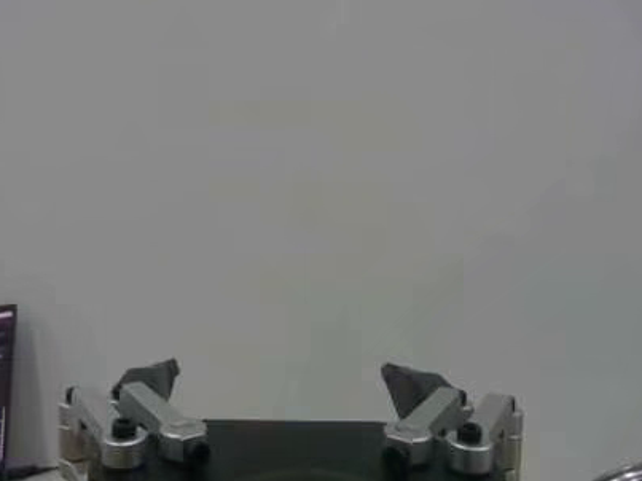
Query: Looking at this photo, what's the depth of the surface at (359,363)? Give it in cm. Tell me briefly.
Result: Approximately 69.1 cm.
Query: does the surface at (32,400) sit further than 150 cm away from the lens
Result: no
Query: Find the distance between the surface at (424,70) and the camera. Give it in cm. Tell me briefly.
Result: 70.7 cm from the camera.
Query: distance from camera to the surface at (104,298)? Give it in cm. Answer in a sentence.
Result: Its depth is about 76.9 cm.
Query: In the actual world, the surface at (593,2) is how far from the surface at (571,376)? Give it in cm. Tell me briefly.
Result: About 45.2 cm apart.
Query: Tell me the distance from the viewpoint to the surface at (571,376). Give it in cm. Tell me briefly.
Result: About 64.5 cm from the camera.
Query: Looking at this photo, what's the depth of the surface at (593,2)? Give it in cm. Answer in a sentence.
Result: The depth is 67.6 cm.
